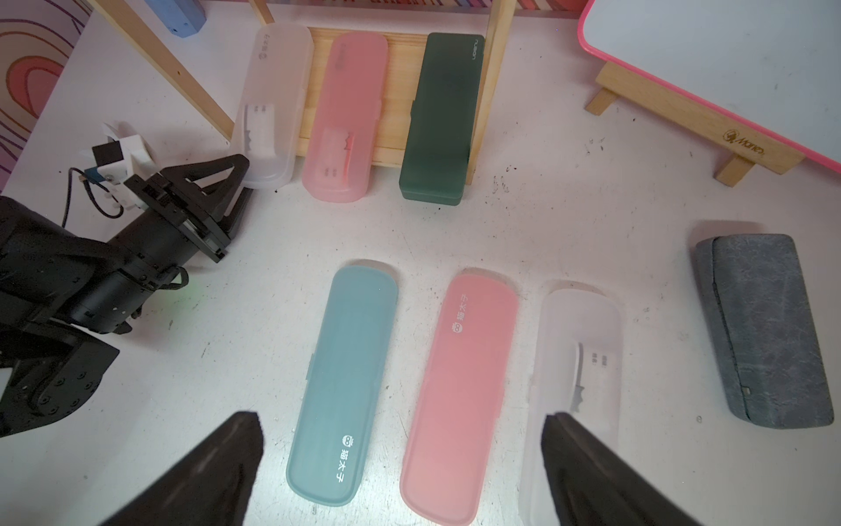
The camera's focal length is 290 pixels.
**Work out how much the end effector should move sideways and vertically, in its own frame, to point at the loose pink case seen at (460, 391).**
It's 5 centimeters right and 15 centimeters down.

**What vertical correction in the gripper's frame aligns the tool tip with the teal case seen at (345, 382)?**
It's 15 centimeters down.

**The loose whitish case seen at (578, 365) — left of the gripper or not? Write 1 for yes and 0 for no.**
0

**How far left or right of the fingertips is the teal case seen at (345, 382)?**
Probably 6 centimeters left.

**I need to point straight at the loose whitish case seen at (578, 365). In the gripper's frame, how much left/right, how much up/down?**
It's 17 centimeters right and 13 centimeters down.

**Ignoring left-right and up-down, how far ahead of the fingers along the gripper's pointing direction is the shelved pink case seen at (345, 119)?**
32 centimeters in the pointing direction.

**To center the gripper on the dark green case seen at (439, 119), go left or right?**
Easy: right.

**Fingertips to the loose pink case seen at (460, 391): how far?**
21 centimeters, roughly.

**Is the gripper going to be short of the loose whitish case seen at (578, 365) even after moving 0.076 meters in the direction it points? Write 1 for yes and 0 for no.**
1

